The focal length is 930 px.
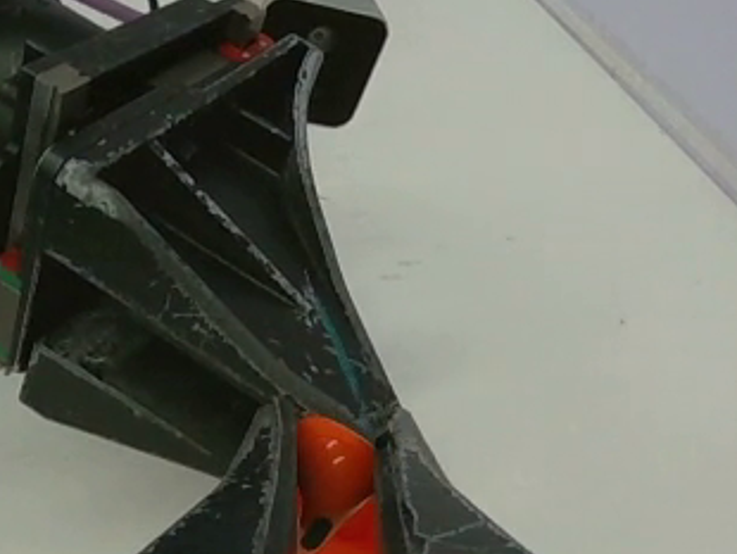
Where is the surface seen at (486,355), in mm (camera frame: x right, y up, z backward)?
(54, -36, -427)

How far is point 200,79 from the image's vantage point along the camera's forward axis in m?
0.222

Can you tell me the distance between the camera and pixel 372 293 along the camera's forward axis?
43.5cm

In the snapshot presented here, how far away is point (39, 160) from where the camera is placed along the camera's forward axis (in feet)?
0.593

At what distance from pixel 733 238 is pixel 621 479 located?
0.212m

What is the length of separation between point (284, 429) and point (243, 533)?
0.038 m

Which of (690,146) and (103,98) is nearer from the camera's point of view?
(103,98)

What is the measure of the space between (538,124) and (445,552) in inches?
20.16

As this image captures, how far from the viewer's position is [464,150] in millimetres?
537

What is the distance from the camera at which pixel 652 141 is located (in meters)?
0.597

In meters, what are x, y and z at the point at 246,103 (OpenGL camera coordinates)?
(-0.029, 0.041, -0.223)

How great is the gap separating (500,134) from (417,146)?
6.1 cm

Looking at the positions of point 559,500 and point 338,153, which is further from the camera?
point 338,153

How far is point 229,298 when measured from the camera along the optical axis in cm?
18.5

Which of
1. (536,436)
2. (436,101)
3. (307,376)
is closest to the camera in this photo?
(307,376)

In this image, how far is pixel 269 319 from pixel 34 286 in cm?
4.9

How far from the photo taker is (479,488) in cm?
37.4

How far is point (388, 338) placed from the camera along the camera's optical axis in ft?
1.370

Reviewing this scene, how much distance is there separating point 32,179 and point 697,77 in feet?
1.654

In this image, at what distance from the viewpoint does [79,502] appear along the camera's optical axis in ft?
1.057

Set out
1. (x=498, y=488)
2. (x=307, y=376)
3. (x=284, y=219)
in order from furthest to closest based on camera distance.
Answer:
(x=498, y=488), (x=284, y=219), (x=307, y=376)

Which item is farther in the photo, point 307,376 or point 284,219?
point 284,219

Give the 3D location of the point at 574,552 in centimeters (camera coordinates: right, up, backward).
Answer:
(8.2, -11.0, -36.4)
